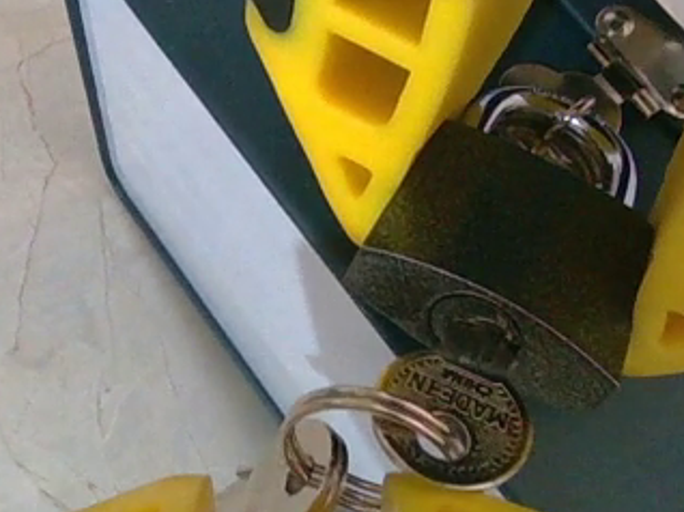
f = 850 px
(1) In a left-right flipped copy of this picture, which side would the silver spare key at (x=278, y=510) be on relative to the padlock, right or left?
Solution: right
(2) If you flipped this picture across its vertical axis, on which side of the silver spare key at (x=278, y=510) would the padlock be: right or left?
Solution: left
